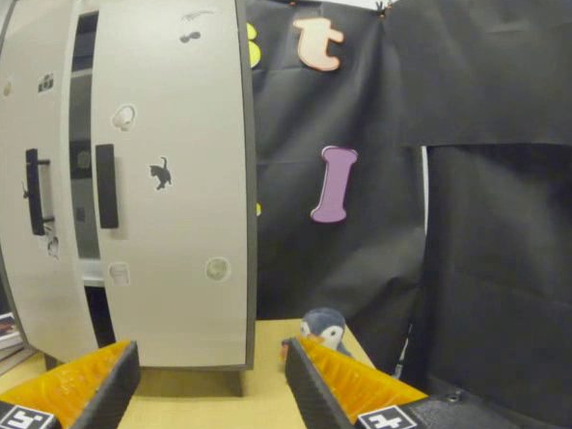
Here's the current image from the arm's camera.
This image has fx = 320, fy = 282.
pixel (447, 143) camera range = 0.837 meters
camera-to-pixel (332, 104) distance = 1.019 meters
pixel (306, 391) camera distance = 0.111 meters
